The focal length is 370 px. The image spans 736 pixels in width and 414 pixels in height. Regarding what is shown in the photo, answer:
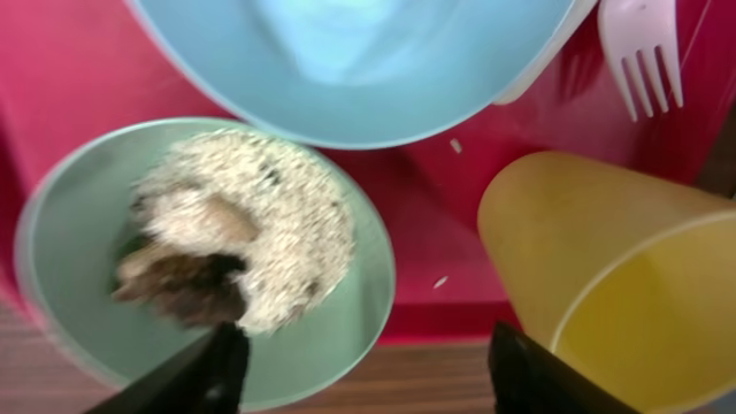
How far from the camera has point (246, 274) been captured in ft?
0.52

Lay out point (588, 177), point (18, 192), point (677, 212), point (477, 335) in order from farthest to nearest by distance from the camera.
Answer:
point (477, 335) → point (18, 192) → point (588, 177) → point (677, 212)

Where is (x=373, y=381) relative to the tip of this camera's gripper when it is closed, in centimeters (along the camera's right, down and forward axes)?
(0.4, 7.0, 12.7)

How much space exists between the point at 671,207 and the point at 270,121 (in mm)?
108

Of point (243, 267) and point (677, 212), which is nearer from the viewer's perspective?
point (677, 212)

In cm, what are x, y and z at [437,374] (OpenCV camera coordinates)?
(4.2, 10.1, 22.6)

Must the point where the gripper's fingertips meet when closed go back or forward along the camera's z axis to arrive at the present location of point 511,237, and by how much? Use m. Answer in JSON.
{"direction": "forward", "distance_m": 0.042}

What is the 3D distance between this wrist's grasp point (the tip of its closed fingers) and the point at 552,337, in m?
0.05

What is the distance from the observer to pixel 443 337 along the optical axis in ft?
0.63

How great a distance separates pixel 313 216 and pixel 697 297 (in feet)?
0.46

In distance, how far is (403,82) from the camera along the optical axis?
5.58 inches

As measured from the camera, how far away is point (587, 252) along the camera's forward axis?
9.9 centimetres

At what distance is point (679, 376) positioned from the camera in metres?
0.12

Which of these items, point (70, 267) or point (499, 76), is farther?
point (70, 267)

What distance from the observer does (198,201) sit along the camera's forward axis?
0.493 feet

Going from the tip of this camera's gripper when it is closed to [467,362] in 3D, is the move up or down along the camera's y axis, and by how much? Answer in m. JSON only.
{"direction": "down", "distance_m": 0.060}

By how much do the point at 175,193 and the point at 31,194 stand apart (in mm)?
60

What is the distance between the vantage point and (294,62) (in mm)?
137

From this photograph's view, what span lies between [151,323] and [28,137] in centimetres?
8.8

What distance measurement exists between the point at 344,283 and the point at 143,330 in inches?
3.50

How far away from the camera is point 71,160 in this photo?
134mm

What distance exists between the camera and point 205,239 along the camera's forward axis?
153 millimetres

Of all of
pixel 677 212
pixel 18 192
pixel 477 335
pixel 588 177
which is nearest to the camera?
pixel 677 212

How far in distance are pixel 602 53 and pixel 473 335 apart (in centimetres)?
14.2

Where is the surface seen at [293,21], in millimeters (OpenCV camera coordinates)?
(-27, -68, 134)

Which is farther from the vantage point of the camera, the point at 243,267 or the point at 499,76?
the point at 243,267

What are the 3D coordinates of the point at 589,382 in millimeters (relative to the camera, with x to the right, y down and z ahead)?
(38, 30, 63)
